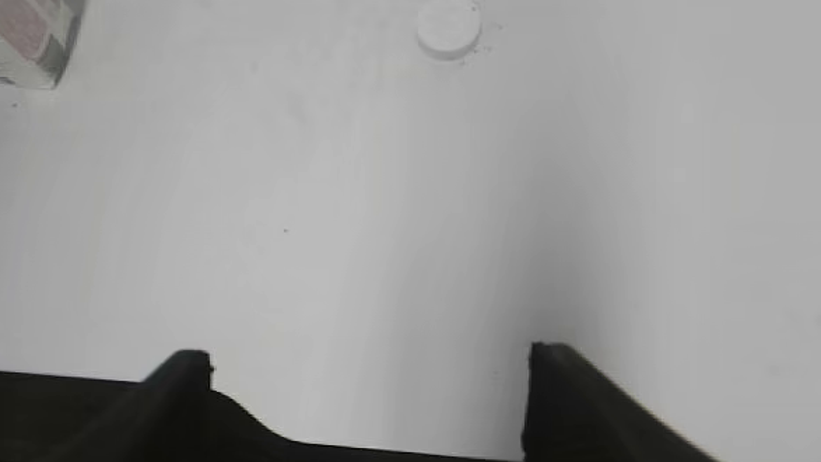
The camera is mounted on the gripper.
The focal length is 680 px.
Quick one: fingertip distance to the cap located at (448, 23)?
About 346 millimetres from the cap located at (448, 23).
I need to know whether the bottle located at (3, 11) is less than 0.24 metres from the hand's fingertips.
Nope.
